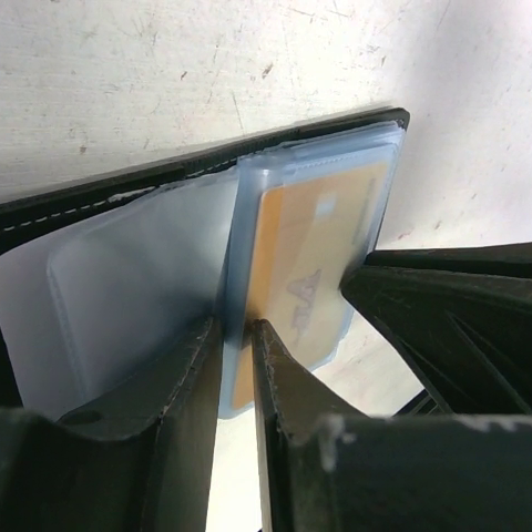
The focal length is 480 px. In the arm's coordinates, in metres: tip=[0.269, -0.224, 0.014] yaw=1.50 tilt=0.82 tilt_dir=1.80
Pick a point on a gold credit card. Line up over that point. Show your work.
Gold credit card: at (317, 211)
Where the gripper would land: (234, 326)
Gap right in the image ≈ 0.030 m
Gap up in the image ≈ 0.031 m
Image right, in the arm's axes = (cos(yaw), sin(yaw)) = (cos(1.50), sin(1.50)) = (0.071, 0.997)
Image up, in the arm's axes = (-sin(yaw), cos(yaw)) = (-0.997, 0.071)
Move = gap right * image right + gap up * image up = 0.030 * (0.071, 0.997) + 0.031 * (-0.997, 0.071) = (-0.029, 0.032) m
Target = tip + move = (0.269, -0.224) + (-0.029, 0.032) = (0.240, -0.192) m
Distance to move = sqrt((-0.029)^2 + 0.032^2) = 0.043 m
Lined up before the move (within 0.02 m)? 0.043 >= 0.02, so no
